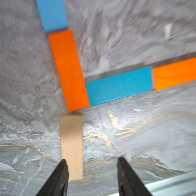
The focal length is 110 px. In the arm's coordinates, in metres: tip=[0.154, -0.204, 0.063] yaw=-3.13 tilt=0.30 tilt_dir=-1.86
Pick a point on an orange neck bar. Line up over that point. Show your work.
Orange neck bar: pixel (69, 71)
Where the gripper would land: (88, 128)
Error right in the picture ≈ -0.022 m
Error up in the picture ≈ 0.075 m
Picture right, in the arm's axes = (cos(yaw), sin(yaw)) = (cos(-3.13), sin(-3.13)) = (-1.000, -0.012)
Picture up, in the arm's axes = (-sin(yaw), cos(yaw)) = (0.012, -1.000)
Move = error right * picture right + error up * picture up = -0.022 * (-1.000, -0.012) + 0.075 * (0.012, -1.000) = (0.023, -0.075) m
Target = tip + move = (0.154, -0.204) + (0.023, -0.075) = (0.177, -0.279) m
Distance to move = sqrt(0.023^2 + (-0.075)^2) = 0.078 m
Lined up before the move (within 0.02 m)? 0.078 >= 0.02, so no
